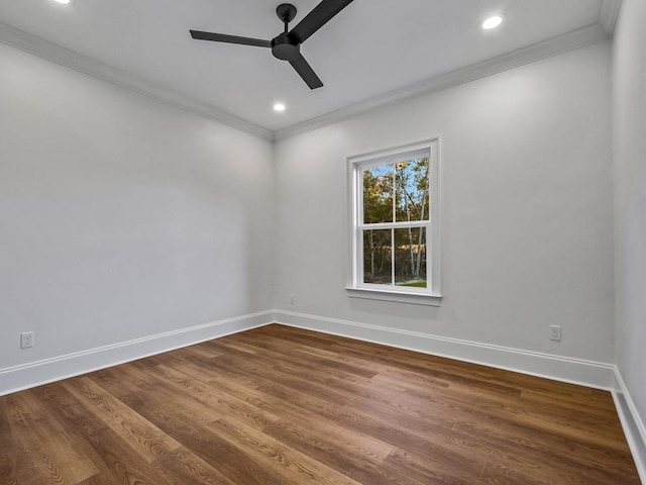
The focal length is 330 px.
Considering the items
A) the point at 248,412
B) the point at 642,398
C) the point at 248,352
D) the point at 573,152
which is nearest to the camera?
the point at 642,398

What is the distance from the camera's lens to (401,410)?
2125 millimetres

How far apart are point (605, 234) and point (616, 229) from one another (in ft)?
0.41

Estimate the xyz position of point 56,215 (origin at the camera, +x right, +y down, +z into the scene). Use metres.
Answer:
(-2.18, -0.22, 2.68)

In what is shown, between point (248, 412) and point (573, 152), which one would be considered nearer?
point (248, 412)

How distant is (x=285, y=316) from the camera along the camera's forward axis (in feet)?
14.7

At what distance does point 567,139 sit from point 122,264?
156 inches

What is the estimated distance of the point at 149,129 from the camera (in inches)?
131

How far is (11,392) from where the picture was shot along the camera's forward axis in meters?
2.41

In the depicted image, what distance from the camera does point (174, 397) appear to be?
2320 millimetres

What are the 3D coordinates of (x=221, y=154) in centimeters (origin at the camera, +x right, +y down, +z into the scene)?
(-123, -107, 400)

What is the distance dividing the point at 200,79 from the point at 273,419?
10.1ft

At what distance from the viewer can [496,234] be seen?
2904mm

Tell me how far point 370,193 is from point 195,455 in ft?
9.93

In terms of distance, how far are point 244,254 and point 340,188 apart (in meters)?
1.49

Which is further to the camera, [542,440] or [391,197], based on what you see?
[391,197]

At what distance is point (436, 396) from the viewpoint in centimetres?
232

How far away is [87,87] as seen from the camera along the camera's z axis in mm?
2891

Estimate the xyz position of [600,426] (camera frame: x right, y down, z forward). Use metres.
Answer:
(1.61, 1.07, 1.91)

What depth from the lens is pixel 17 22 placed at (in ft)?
7.88

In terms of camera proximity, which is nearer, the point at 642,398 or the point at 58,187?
the point at 642,398

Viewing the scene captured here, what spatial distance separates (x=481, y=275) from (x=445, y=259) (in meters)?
0.35

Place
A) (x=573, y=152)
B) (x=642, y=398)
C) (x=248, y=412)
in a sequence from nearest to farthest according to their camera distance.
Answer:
1. (x=642, y=398)
2. (x=248, y=412)
3. (x=573, y=152)
